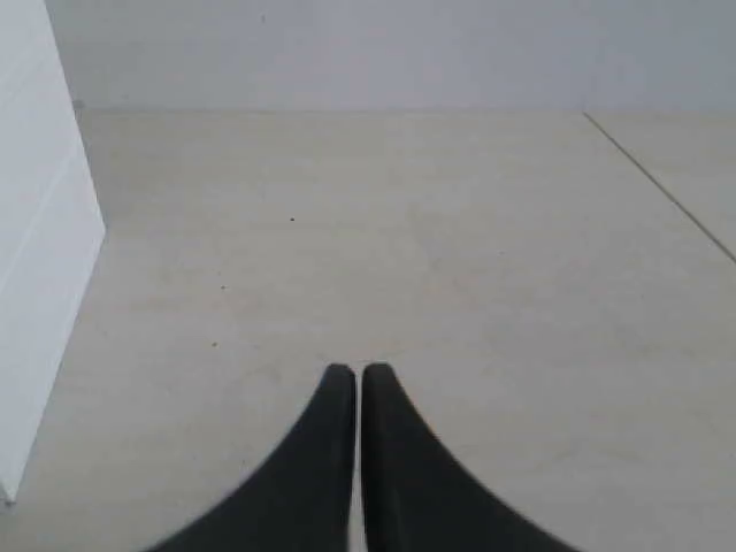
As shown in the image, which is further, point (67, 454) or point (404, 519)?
point (67, 454)

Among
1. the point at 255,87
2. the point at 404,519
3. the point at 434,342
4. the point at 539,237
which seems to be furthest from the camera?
the point at 255,87

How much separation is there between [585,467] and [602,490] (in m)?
0.012

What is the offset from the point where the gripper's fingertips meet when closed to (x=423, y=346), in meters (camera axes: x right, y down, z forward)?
(0.033, 0.023, 0.204)

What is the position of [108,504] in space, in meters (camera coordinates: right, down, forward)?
(-0.107, 0.105, 0.237)

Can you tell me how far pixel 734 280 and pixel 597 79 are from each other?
31.6cm

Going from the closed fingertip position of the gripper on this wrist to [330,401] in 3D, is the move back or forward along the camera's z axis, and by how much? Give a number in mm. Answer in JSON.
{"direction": "back", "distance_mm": 24}

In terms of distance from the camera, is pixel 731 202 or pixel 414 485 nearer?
pixel 414 485

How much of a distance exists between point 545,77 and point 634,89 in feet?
0.352

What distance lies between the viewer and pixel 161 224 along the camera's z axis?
0.415 meters

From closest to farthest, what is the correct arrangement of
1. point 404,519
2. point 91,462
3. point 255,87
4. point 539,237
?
point 404,519
point 91,462
point 539,237
point 255,87

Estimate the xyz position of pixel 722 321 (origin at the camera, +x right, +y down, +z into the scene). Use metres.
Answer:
(0.223, 0.044, 0.359)

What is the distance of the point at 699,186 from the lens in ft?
1.696

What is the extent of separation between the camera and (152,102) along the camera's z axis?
595mm

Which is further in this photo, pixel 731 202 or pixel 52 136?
pixel 731 202

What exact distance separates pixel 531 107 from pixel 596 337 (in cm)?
37.6

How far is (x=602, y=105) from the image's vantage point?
2.141 feet

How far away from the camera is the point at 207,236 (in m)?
0.406

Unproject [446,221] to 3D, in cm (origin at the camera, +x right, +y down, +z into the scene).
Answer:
(6.3, -2.4, 44.2)

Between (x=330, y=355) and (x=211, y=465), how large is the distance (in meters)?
0.086

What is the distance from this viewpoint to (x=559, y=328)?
13.54 inches

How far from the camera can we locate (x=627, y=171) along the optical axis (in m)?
0.534

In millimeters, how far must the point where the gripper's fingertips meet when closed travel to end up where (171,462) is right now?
171

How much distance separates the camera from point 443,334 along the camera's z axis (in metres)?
0.333

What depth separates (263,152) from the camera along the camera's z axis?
528 millimetres

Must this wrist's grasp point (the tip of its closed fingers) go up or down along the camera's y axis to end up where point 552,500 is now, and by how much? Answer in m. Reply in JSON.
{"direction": "down", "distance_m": 0.077}

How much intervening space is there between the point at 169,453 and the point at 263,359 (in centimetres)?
6.9
